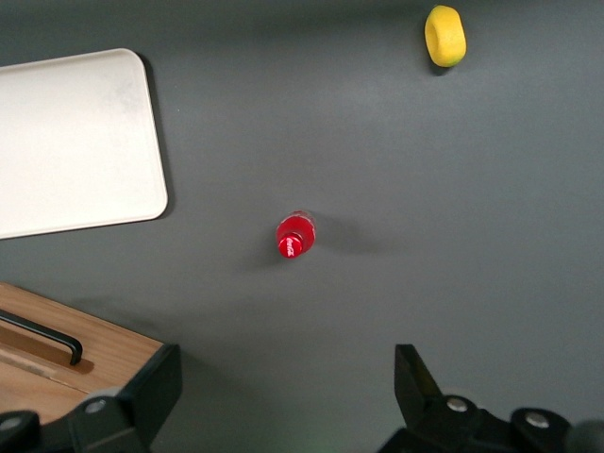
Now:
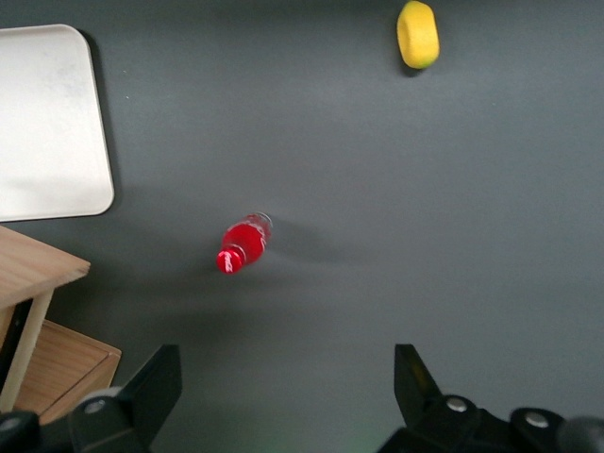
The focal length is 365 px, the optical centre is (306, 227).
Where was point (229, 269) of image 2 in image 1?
[291, 253]
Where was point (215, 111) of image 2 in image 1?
[259, 118]
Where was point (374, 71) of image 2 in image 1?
[404, 72]
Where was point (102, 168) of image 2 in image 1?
[156, 175]
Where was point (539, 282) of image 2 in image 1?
[575, 264]
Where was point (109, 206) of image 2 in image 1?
[163, 210]
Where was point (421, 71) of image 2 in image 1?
[449, 69]
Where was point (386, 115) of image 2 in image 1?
[418, 112]
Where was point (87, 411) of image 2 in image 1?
on the gripper
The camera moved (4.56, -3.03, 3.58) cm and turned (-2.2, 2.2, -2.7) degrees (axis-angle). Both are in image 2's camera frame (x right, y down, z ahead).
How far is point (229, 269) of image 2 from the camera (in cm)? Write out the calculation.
In image 1: (291, 253)
Lens distortion: small
With the camera's turn undone = (291, 253) rotated by (2.2, -2.2, 2.7) degrees = (276, 238)
Shift in x = 276 - 229 = 47 px
Pixels from centre = 276 - 306 = -30 px
Depth = (focal length * move right - pixels from centre * move ahead) / shift = (365 * 4.56 - (-30) * 3.58) / 47 = (1664.4 - (-107.4)) / 47 = 1771.8 / 47 = 37.7 cm
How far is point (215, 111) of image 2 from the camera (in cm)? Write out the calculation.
In image 1: (259, 118)
Lens distortion: small
With the camera's turn undone = (259, 118) rotated by (2.2, -2.2, 2.7) degrees = (250, 99)
Shift in x = 250 - 215 = 35 px
Pixels from centre = 250 - 306 = -56 px
Depth = (focal length * move right - pixels from centre * move ahead) / shift = (365 * 4.56 - (-56) * 3.58) / 35 = (1664.4 - (-200.48)) / 35 = 1864.88 / 35 = 53.3 cm
